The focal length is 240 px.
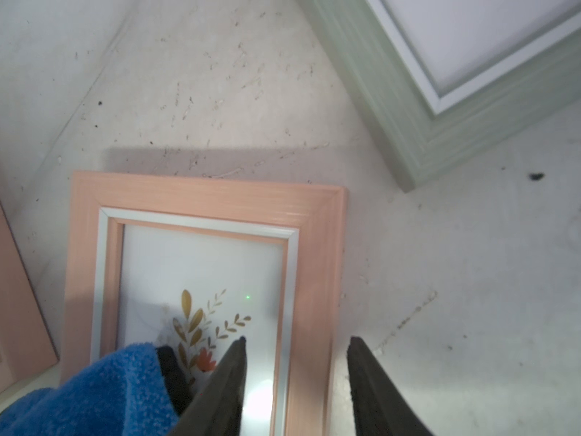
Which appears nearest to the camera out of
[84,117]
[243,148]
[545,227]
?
[545,227]

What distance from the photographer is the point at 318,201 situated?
104 mm

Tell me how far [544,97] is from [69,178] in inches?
9.45

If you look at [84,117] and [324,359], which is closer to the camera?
[324,359]

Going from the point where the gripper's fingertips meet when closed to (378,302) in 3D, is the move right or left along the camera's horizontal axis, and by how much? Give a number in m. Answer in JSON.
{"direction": "right", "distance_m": 0.036}

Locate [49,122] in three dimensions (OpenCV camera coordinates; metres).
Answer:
(-0.160, -0.059, 0.165)

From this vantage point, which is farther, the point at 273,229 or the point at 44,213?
the point at 44,213

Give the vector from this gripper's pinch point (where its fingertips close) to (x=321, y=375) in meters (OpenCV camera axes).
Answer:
(0.011, 0.014, 0.010)

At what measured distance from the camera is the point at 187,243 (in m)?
0.13

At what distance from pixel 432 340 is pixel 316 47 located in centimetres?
13.0

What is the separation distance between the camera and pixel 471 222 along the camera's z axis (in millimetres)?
96

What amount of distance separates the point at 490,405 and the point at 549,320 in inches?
1.51

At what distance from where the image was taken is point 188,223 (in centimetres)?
12.4

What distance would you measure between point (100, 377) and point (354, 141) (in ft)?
0.48

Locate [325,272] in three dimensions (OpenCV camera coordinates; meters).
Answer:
(0.015, 0.022, 0.105)

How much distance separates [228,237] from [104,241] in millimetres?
73

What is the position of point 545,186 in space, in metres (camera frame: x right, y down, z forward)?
(0.094, -0.011, 0.088)

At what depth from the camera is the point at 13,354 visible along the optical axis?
0.16 meters

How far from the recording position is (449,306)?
99 mm

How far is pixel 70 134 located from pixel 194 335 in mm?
144

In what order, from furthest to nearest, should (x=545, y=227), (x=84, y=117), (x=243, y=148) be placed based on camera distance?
1. (x=84, y=117)
2. (x=243, y=148)
3. (x=545, y=227)

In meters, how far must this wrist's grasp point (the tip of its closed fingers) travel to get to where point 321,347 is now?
0.01

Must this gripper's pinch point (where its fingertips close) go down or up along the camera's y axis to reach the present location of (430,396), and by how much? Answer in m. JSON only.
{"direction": "down", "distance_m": 0.020}

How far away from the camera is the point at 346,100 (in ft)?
0.36

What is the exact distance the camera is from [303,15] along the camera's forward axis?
4.48 inches

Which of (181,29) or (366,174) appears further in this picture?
(181,29)

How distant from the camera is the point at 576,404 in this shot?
8.7 cm
